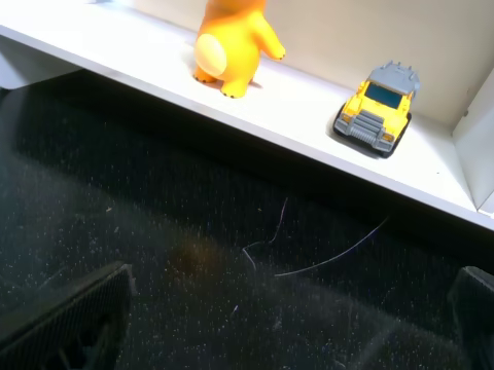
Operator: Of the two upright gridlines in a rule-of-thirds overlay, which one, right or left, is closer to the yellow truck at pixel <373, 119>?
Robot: right
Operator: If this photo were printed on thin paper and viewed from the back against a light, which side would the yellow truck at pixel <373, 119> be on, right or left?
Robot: left
